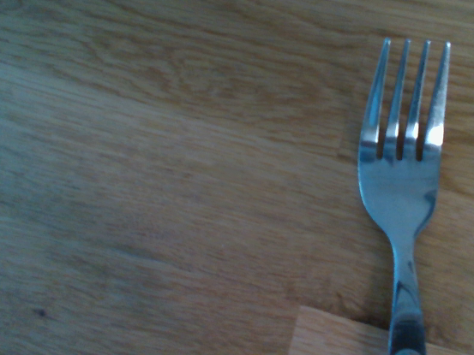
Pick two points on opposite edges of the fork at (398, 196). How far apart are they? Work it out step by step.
Real size ≈ 2.6 cm
Edges: (360, 193), (436, 199)
Size in the image = sqrt((436 - 360)^2 + (199 - 193)^2) = 76 px
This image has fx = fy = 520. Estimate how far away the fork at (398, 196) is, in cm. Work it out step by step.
Distance from the camera = focal length * real size / size in the image = 520 * 2.6 / 76 = 17.8 cm
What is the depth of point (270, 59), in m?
0.200
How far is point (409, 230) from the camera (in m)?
0.179
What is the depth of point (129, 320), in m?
0.182
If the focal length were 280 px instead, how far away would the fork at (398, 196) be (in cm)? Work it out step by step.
Distance from the camera = focal length * real size / size in the image = 280 * 2.6 / 76 = 9.6 cm
